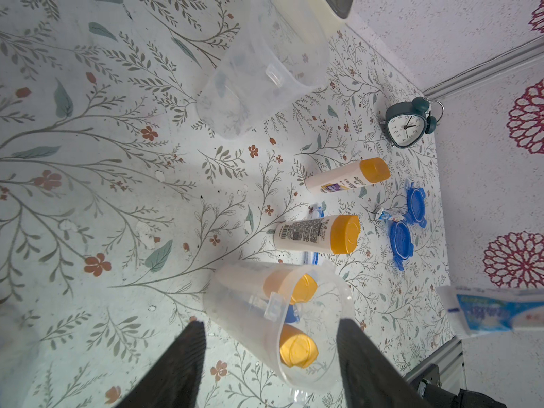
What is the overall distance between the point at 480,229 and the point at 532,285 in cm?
16.4

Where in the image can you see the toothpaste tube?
(532, 313)

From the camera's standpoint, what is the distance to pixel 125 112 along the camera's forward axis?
225 millimetres

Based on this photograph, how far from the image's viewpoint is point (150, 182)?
0.758 ft

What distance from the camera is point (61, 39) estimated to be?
20.3 centimetres

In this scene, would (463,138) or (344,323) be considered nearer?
(344,323)

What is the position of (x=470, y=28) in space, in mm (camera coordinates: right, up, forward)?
(494, 409, 550)

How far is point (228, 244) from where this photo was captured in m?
0.271

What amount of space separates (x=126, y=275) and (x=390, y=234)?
470 millimetres

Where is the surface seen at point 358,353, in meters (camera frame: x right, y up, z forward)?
(0.028, -0.045, 0.073)

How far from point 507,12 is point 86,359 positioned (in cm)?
93.8

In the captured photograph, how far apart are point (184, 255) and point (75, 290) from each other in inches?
3.44

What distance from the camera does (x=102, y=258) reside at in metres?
0.204

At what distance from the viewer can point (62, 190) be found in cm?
19.4

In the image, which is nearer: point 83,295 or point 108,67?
point 83,295

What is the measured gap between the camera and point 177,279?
23.7cm

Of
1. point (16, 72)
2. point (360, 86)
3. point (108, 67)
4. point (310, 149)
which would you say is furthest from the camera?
point (360, 86)

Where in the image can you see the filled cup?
[277,318]

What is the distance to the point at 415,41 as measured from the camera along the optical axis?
0.584 meters
